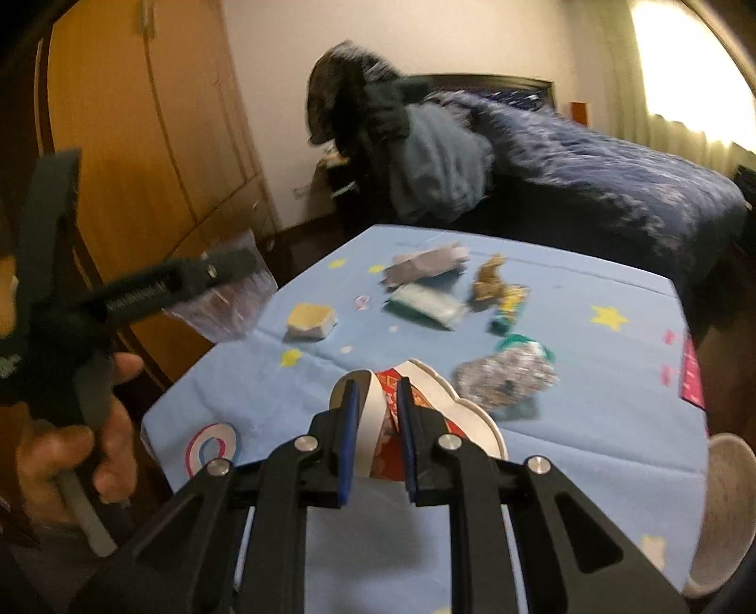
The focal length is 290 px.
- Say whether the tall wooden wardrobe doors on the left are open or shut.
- Shut
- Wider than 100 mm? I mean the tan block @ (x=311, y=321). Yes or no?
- no
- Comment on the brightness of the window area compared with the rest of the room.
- The window is overexposed and glaring, while much of the room is dim.
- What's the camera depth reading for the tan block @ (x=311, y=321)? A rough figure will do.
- 323 mm
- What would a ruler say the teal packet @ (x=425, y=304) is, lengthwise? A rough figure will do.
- 85 mm
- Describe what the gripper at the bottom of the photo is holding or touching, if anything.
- It appears to be gripping a curled piece of card with a white edge and a red printed area.
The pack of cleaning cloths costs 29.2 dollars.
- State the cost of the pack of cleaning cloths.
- 29.2 dollars
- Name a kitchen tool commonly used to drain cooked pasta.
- A colander
